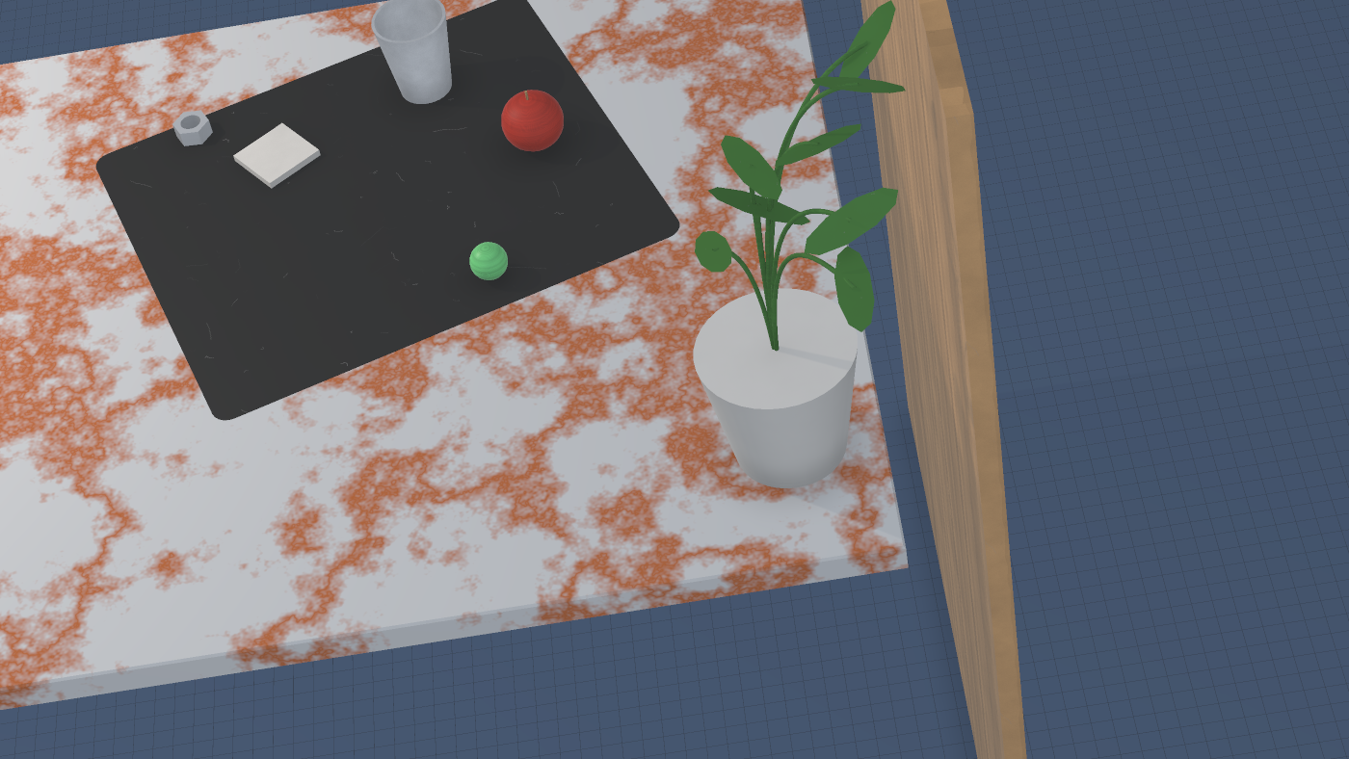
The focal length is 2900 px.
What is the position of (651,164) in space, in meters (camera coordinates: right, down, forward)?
(-0.022, -0.207, 2.780)

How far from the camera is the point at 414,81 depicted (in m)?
2.857

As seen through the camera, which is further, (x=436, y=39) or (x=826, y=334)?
(x=436, y=39)

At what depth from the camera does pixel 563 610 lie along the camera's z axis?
2.437 metres

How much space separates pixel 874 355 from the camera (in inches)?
142.15

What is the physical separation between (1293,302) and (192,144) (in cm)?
142.8

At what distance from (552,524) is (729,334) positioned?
0.227m

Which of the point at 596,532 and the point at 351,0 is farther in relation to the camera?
the point at 351,0

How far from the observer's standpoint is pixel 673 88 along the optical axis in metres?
2.850

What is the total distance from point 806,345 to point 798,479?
124 mm

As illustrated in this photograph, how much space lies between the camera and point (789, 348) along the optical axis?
2418mm

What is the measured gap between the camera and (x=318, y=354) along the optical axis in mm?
2665

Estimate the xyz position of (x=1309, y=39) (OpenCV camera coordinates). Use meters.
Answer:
(0.854, -0.458, 3.896)

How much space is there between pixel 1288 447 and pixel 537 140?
1113 millimetres

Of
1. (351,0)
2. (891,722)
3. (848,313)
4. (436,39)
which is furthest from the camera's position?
(351,0)

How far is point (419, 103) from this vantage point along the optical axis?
2.885 metres

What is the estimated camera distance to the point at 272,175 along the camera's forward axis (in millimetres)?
2832

